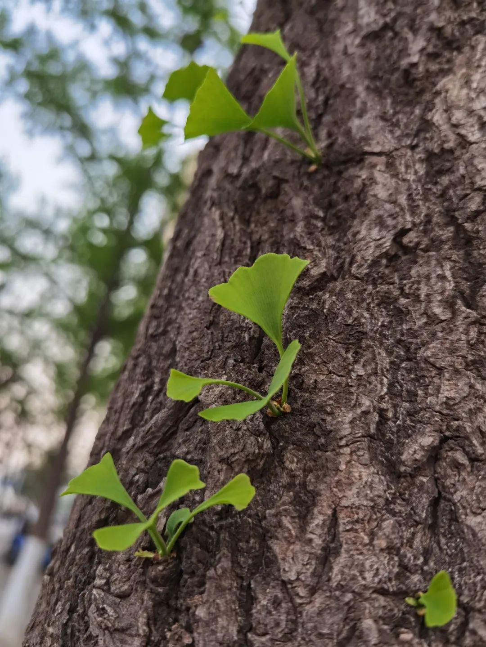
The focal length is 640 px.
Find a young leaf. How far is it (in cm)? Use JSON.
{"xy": [261, 292], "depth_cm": 20.2}
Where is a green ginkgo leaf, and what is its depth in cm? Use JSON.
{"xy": [256, 403], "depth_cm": 18.5}
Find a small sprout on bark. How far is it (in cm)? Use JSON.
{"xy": [169, 493], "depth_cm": 18.1}
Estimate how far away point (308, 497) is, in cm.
20.3
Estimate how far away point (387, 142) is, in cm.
27.0
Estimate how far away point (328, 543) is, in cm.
19.4
